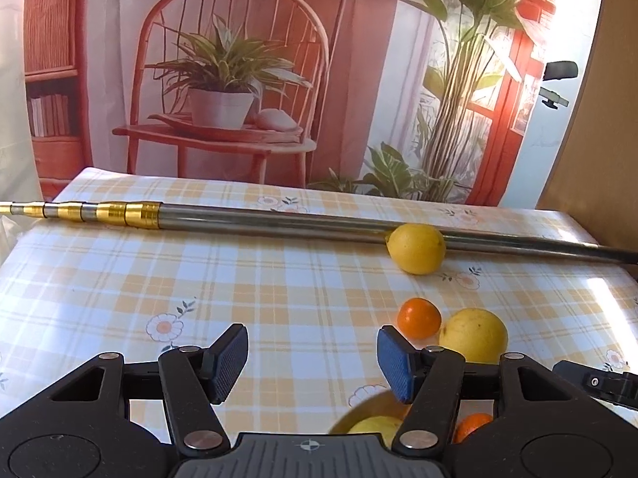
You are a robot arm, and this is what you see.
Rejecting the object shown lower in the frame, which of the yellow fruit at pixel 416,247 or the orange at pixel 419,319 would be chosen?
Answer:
The yellow fruit
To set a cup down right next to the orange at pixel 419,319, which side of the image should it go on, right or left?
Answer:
Right
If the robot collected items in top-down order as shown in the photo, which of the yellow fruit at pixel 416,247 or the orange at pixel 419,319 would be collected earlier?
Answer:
The yellow fruit
